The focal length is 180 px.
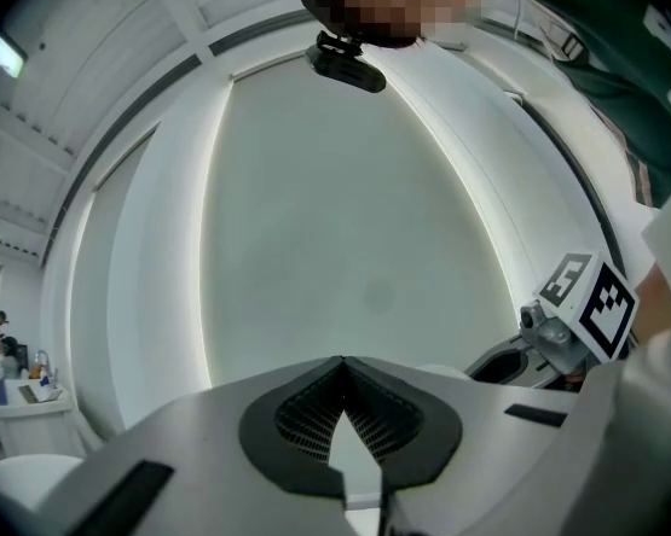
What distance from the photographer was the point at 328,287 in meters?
0.381

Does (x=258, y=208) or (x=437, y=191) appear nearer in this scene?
(x=437, y=191)

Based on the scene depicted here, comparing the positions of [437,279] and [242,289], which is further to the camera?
[242,289]

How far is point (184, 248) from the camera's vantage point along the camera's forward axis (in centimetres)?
42.5

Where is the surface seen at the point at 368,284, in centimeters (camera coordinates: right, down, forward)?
(6.7, 3.3, 36.7)

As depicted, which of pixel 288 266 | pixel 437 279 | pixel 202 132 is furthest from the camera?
pixel 202 132

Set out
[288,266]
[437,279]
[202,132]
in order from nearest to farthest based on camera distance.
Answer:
[437,279], [288,266], [202,132]

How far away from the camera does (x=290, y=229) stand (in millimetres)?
427

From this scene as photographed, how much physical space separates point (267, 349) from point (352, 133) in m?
0.622

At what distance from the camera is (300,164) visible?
46.9 centimetres

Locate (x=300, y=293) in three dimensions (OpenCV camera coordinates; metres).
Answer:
(-0.076, 0.056, 0.389)

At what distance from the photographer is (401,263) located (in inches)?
14.31

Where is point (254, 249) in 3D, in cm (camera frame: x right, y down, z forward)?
(-20.2, -4.7, 43.3)

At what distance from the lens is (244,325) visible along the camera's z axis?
1.298 feet

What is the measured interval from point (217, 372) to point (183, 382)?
0.291 feet

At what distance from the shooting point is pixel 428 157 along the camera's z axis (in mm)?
410

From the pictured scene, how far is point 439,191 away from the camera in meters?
0.385

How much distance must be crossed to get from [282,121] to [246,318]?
0.654 metres

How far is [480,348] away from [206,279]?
2.239 feet

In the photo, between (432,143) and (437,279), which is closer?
(437,279)

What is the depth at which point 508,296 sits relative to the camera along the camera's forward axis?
30.6 cm

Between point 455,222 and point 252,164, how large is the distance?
1.952 feet

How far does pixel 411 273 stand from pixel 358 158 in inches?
12.92
